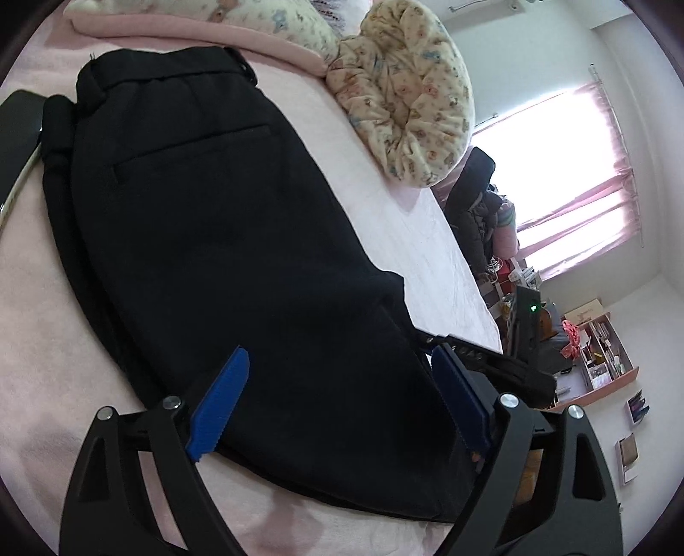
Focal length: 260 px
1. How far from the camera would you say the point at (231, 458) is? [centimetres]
Roughly 9.8 centimetres.
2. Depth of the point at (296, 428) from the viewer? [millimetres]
Somewhere near 131 millimetres.
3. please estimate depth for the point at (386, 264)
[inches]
Its depth is about 15.0 inches.
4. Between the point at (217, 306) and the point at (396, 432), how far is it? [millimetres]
~202 millimetres
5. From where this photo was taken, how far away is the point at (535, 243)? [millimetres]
The depth is 2053 millimetres.
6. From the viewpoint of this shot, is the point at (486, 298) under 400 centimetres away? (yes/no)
yes
